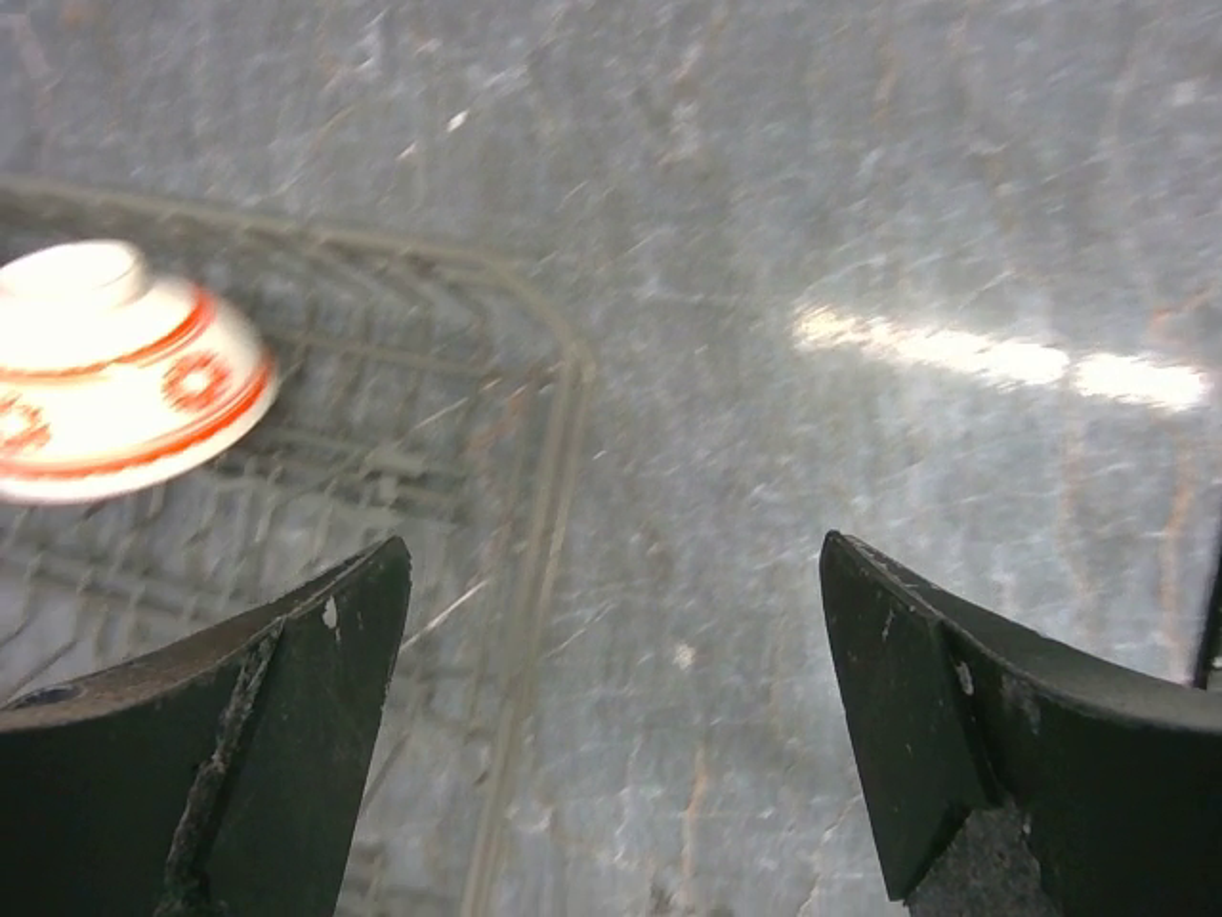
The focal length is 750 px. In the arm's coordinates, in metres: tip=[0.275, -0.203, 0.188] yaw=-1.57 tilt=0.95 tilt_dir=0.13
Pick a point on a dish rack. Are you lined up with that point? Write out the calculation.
Dish rack: at (426, 415)
Where the gripper would land if lowered straight down: (691, 527)
Error right in the picture ~ -0.119 m
Error up in the picture ~ 0.051 m
Picture right, in the arm's axes = (cos(yaw), sin(yaw)) = (cos(-1.57), sin(-1.57)) = (0.001, -1.000)
Picture up, in the arm's axes = (-sin(yaw), cos(yaw)) = (1.000, 0.001)
Move = error right * picture right + error up * picture up = -0.119 * (0.001, -1.000) + 0.051 * (1.000, 0.001) = (0.051, 0.119) m
New position = tip + move = (0.275, -0.203) + (0.051, 0.119) = (0.326, -0.084) m
Length of the move = sqrt(0.051**2 + 0.119**2) = 0.129 m
Lined up (within 0.02 m)? 0.129 >= 0.02, so no
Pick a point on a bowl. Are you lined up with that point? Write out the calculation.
Bowl: at (134, 373)
Where the gripper would land if lowered straight down: (691, 527)
Error right in the picture ~ -0.187 m
Error up in the picture ~ 0.057 m
Picture right, in the arm's axes = (cos(yaw), sin(yaw)) = (cos(-1.57), sin(-1.57)) = (0.001, -1.000)
Picture up, in the arm's axes = (-sin(yaw), cos(yaw)) = (1.000, 0.001)
Move = error right * picture right + error up * picture up = -0.187 * (0.001, -1.000) + 0.057 * (1.000, 0.001) = (0.057, 0.187) m
New position = tip + move = (0.275, -0.203) + (0.057, 0.187) = (0.332, -0.016) m
Length of the move = sqrt(0.057**2 + 0.187**2) = 0.195 m
Lined up (within 0.02 m)? 0.195 >= 0.02, so no
